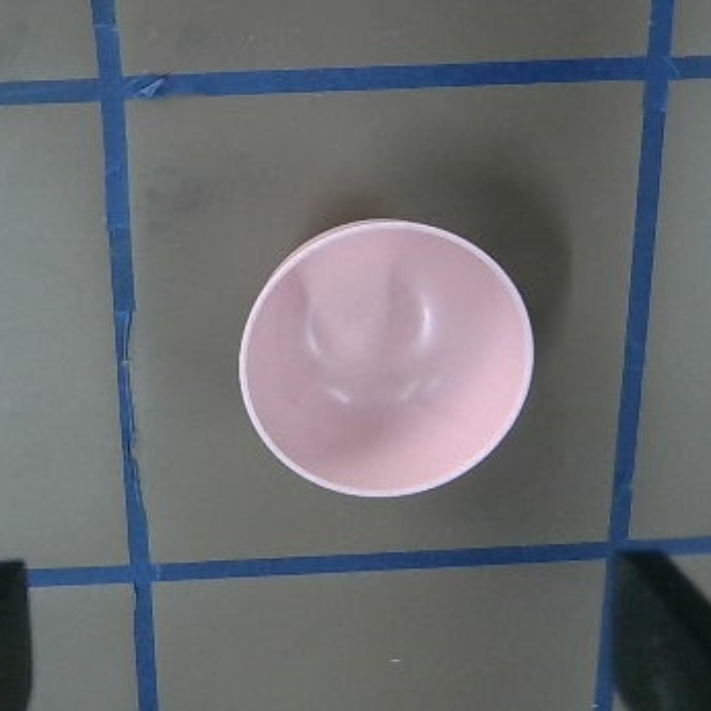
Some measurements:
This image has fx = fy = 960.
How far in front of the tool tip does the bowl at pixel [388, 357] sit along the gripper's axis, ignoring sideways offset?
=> 0.277 m forward.
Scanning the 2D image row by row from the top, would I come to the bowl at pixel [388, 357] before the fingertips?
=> Yes.
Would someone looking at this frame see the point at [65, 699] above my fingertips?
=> No.
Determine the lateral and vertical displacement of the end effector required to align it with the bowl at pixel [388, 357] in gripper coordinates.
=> 0.052 m right, 0.028 m down.
